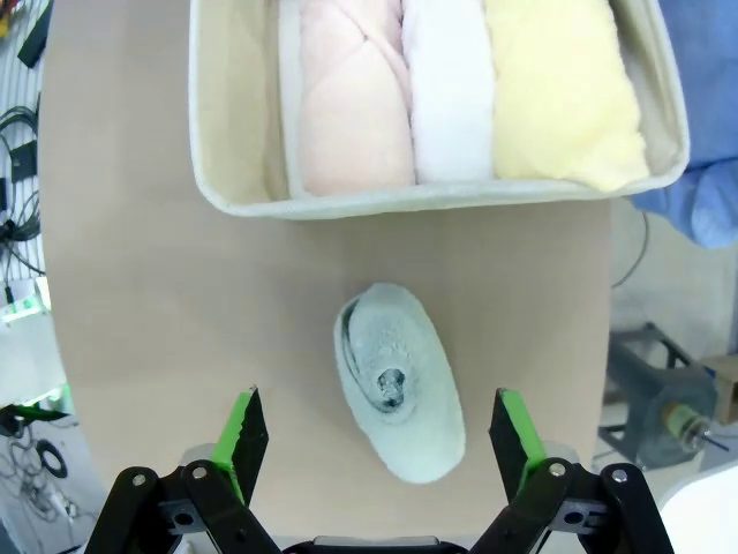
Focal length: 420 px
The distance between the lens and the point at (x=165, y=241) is 36.7 cm.
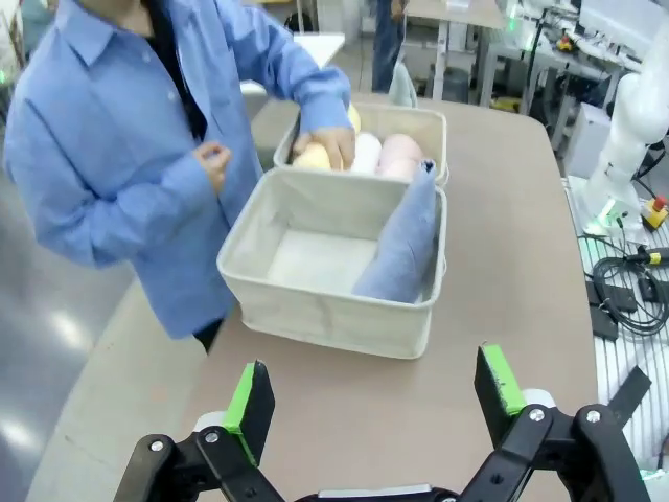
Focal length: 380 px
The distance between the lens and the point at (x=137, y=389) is 137.4 cm.
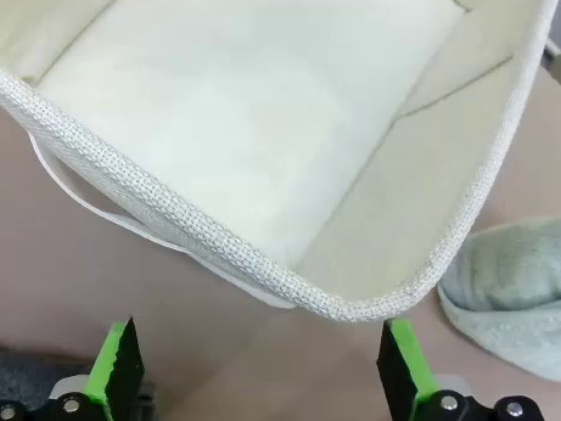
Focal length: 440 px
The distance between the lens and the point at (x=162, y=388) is 23.4 cm.
